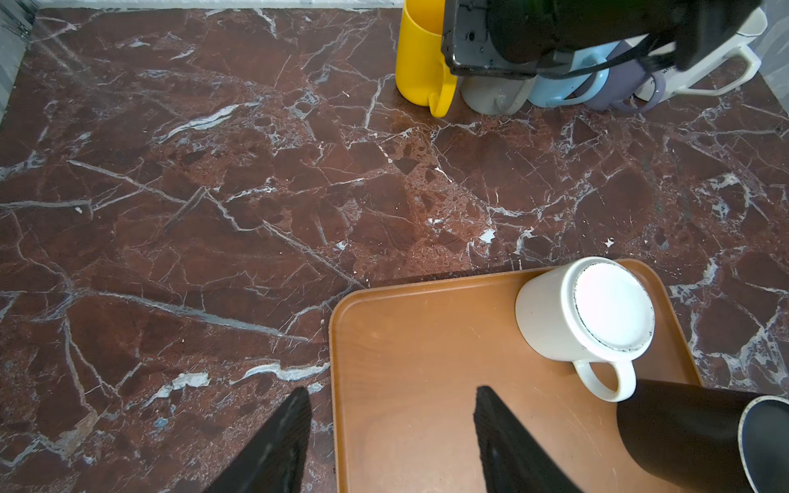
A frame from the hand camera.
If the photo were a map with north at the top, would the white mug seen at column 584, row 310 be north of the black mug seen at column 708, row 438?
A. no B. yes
B. yes
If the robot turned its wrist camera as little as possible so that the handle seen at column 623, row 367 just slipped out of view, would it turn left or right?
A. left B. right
A. left
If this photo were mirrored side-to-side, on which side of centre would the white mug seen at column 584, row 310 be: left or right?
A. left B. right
A. left
